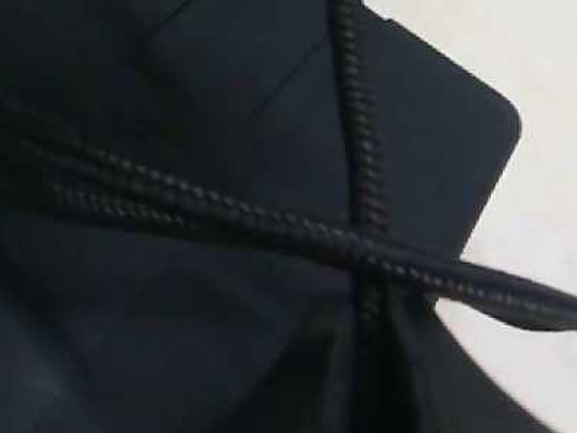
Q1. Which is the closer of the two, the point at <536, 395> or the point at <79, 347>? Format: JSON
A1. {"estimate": "point at <79, 347>"}

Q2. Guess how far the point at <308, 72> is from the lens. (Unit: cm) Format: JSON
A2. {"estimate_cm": 21.8}

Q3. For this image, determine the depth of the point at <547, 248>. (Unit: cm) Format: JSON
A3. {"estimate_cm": 30.9}

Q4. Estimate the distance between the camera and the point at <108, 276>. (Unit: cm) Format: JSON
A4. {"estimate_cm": 17.0}

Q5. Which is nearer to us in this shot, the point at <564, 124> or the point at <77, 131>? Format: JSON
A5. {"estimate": "point at <77, 131>"}

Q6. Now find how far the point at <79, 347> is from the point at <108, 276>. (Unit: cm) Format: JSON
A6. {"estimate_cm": 1.7}

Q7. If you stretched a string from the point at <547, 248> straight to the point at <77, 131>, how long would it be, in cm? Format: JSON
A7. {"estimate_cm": 21.0}

